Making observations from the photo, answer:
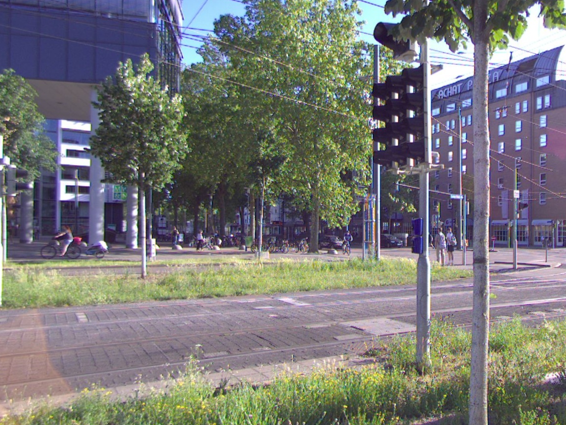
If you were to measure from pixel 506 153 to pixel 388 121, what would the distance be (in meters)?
76.1

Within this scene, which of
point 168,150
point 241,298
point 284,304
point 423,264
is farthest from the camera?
point 168,150

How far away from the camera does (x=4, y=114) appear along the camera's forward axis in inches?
914

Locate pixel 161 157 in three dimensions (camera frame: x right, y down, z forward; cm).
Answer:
(-347, -154, 1518)

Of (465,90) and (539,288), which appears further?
(539,288)

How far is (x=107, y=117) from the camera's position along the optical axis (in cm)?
1542

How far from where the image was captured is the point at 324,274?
54.7 feet

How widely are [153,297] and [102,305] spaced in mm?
1267

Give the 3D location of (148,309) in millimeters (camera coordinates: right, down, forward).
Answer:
(-2638, 1878, 10366)

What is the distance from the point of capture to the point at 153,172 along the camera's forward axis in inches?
597

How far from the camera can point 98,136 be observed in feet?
49.4

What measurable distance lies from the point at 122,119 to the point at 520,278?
1341 cm

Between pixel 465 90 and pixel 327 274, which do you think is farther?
pixel 327 274

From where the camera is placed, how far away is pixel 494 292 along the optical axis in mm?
12178

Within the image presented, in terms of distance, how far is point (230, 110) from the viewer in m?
31.9

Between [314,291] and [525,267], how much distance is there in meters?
12.0

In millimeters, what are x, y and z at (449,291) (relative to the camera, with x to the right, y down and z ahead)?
(4480, 2030, 12591)

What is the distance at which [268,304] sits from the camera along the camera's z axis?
10576mm

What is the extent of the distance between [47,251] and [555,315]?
1024 inches

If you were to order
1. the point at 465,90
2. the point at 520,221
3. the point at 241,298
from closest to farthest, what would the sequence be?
the point at 465,90 < the point at 241,298 < the point at 520,221

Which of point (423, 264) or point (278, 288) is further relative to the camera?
point (278, 288)

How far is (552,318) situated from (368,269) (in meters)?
10.1

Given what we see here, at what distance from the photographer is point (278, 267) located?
716 inches
